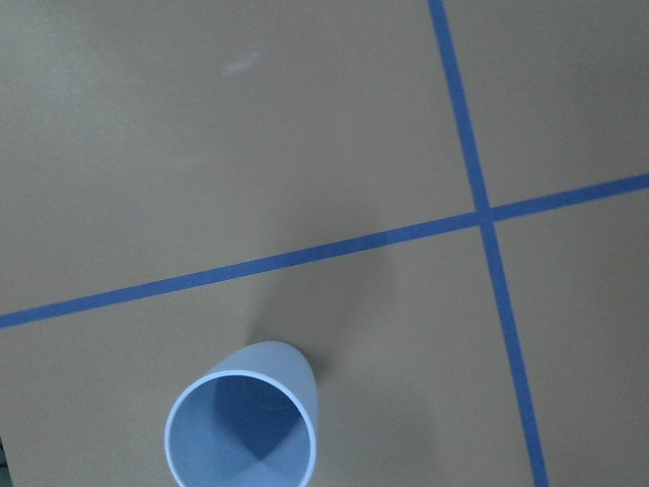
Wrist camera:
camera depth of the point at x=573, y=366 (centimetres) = 33
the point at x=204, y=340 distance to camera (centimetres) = 35
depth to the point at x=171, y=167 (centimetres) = 35
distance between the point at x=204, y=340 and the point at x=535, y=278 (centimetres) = 24
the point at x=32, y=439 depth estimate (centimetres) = 37
